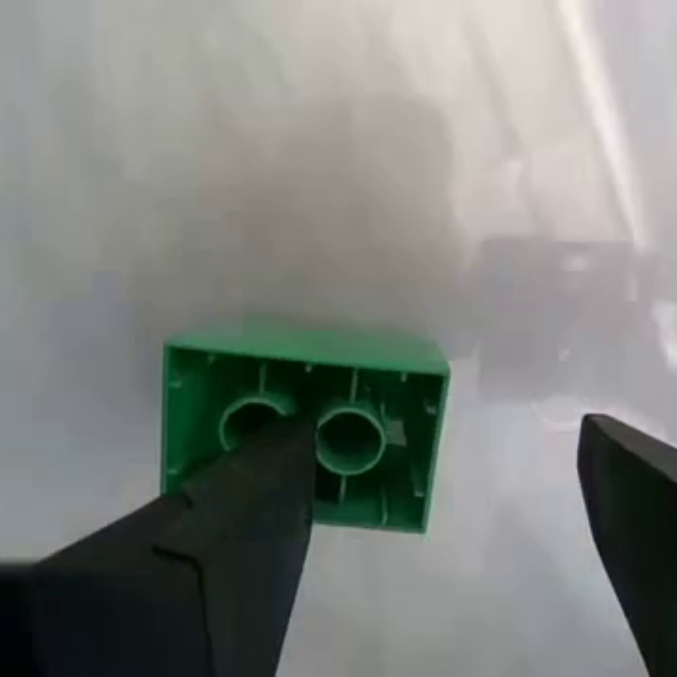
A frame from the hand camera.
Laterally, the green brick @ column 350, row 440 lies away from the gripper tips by 18mm to the left.
